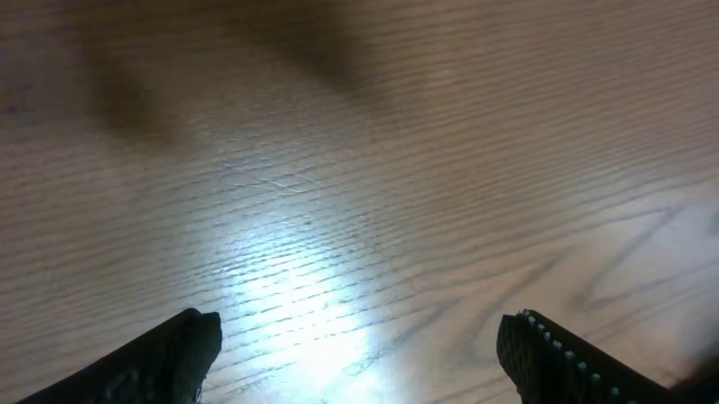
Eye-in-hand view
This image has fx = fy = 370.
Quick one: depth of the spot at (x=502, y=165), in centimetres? 19.9 cm, roughly.
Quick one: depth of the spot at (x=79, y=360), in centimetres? 15.3 cm, roughly.
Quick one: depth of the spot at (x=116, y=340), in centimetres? 15.6 cm, roughly.
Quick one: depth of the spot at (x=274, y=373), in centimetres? 18.7 cm, roughly.
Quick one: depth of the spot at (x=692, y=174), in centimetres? 25.9 cm, roughly.
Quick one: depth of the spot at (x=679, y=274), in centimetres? 28.9 cm, roughly.
